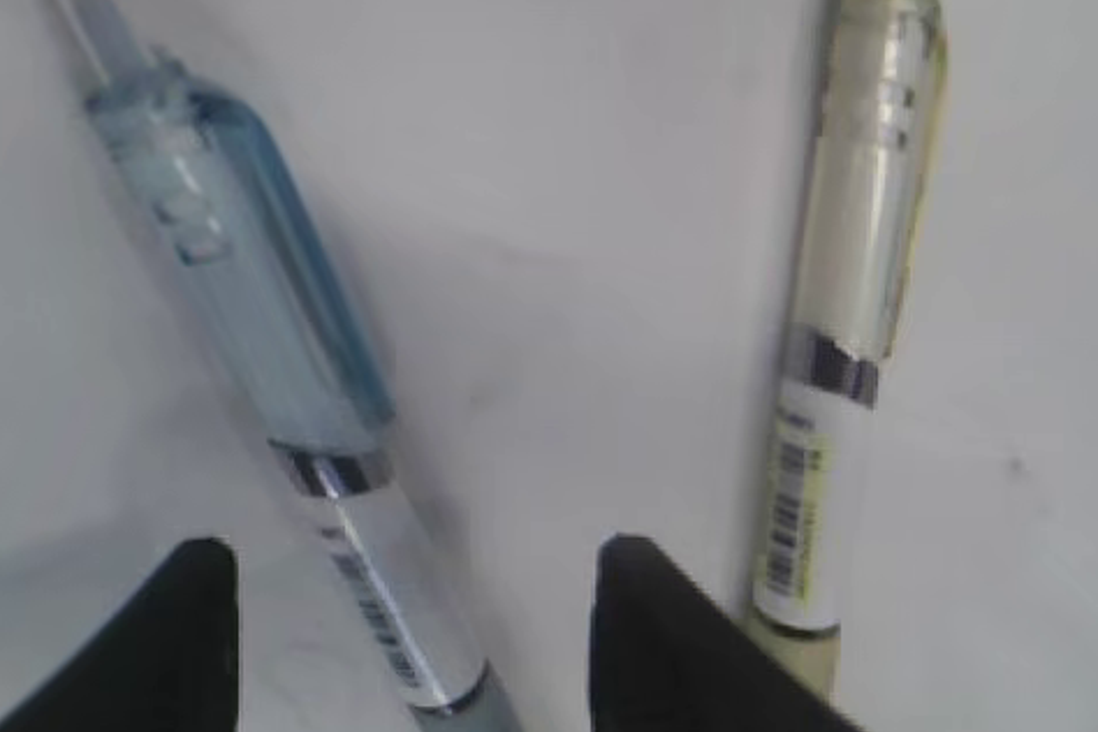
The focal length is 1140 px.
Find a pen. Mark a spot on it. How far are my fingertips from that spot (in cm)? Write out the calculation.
Where the fingertips would meet: pixel (419, 621), depth ≈ 12.0 cm
Pen: pixel (198, 160), depth ≈ 11.7 cm
Forward = object depth - fingertip depth = 11.7 - 12.0 = -0.3 cm
Right of the fingertips ≈ -2.3 cm
Down from the fingertips ≈ -4.8 cm
Total distance = √(forward² + right² + down²) = √((-0.3)² + (-2.3)² + (-4.8)²) = 5.3 cm
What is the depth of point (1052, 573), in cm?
17.1
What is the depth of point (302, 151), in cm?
12.3
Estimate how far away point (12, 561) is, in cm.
12.9
